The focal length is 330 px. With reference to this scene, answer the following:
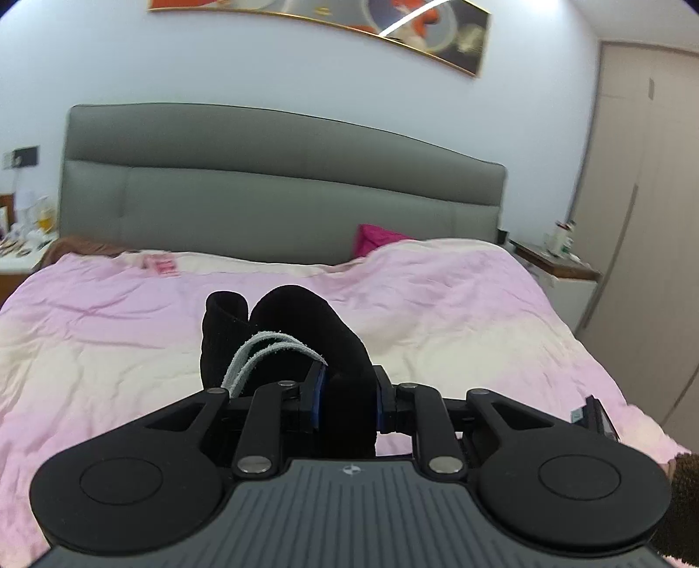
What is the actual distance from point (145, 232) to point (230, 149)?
1.322 feet

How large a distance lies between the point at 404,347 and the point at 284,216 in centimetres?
61.5

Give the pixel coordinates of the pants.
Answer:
[302,340]

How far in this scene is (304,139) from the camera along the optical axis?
1.053 m

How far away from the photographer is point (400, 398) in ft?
0.340

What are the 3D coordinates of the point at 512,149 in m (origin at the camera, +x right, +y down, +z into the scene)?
(0.866, -0.748, 1.427)

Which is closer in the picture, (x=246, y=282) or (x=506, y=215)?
(x=246, y=282)

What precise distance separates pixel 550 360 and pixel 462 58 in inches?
51.40

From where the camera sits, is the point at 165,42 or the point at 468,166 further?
the point at 468,166

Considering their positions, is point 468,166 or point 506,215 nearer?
point 468,166

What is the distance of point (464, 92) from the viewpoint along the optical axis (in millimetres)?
1232

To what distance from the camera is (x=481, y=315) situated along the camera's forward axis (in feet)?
2.799

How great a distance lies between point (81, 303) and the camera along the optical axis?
0.551 metres

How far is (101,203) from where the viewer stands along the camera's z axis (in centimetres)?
85.1

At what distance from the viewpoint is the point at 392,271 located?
83.6cm

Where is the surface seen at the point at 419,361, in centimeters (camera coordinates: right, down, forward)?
(15.4, 14.9, 66.9)

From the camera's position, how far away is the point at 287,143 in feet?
3.410

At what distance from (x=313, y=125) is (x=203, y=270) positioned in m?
0.645
